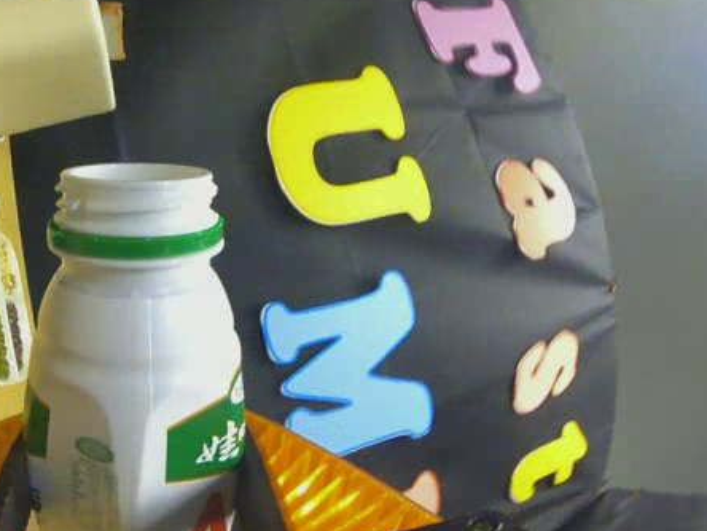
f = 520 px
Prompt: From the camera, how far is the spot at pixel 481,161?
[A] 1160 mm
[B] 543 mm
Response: A

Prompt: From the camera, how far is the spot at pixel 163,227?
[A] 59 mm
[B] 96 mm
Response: B

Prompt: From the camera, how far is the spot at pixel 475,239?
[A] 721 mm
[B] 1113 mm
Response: B

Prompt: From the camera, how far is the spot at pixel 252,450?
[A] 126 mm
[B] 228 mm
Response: A

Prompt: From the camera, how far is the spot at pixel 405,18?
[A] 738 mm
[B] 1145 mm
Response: B

